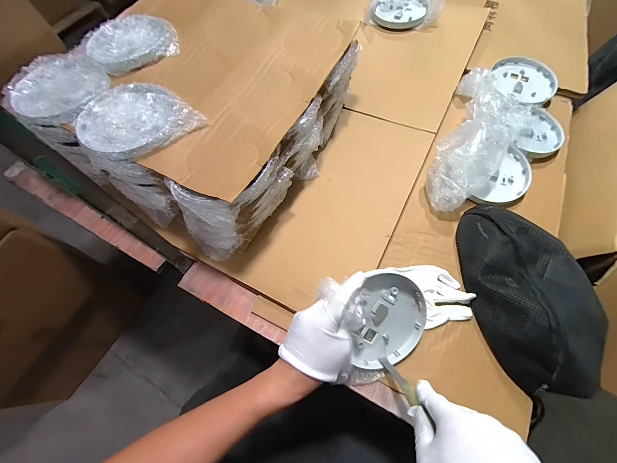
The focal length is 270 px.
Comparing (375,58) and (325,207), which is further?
(375,58)

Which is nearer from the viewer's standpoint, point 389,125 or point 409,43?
point 389,125

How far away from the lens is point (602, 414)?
2.803 ft

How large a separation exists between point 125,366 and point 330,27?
1.216 metres

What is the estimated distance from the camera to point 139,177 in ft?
1.301

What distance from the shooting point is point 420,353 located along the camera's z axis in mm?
393

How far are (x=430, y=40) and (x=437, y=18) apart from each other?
2.56 inches

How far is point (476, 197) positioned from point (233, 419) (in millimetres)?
509

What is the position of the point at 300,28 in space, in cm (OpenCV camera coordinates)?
(-1.5, -35.8, 47.9)

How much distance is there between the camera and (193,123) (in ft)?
1.286

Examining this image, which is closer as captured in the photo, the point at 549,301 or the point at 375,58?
the point at 549,301

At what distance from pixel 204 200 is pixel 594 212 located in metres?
0.601

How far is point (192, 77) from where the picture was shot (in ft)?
1.470

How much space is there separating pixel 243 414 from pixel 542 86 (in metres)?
0.828

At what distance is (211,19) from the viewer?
523 mm

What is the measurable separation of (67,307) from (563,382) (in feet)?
3.666

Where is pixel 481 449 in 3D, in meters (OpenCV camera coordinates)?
(0.136, 0.171, 0.213)

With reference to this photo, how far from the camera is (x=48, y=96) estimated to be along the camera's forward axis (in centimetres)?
41.8

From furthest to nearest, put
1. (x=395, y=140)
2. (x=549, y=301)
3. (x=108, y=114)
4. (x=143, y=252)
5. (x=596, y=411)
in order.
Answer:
(x=596, y=411) → (x=395, y=140) → (x=143, y=252) → (x=108, y=114) → (x=549, y=301)

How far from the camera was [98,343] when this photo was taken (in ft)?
3.118

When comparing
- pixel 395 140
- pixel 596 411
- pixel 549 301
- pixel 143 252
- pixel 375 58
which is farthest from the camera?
pixel 596 411

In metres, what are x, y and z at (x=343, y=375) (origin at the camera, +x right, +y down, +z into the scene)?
(0.046, 0.185, 0.350)

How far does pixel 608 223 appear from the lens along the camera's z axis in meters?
0.412
